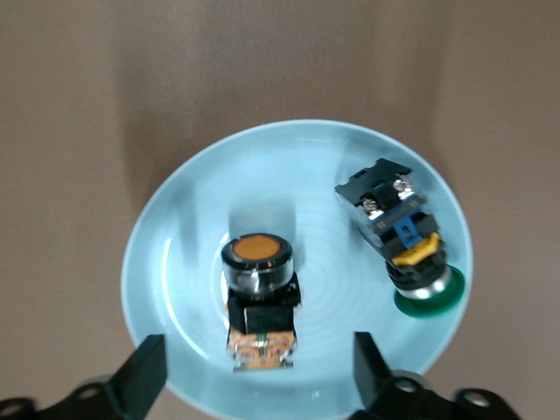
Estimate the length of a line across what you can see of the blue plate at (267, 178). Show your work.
Actual size ≈ 17.9 cm
Edges: (122, 269), (471, 269)
Size in the image = 471 − 122 = 349 px
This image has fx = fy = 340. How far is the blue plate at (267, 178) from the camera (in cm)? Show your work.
Distance from the camera = focal length × actual size ÷ size in the image = 340 × 17.9 ÷ 349 = 17.4 cm
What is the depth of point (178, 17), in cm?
14.9
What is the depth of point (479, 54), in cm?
16.5
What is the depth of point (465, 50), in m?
0.164
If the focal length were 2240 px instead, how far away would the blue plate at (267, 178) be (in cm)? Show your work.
Distance from the camera = focal length × actual size ÷ size in the image = 2240 × 17.9 ÷ 349 = 114.9 cm
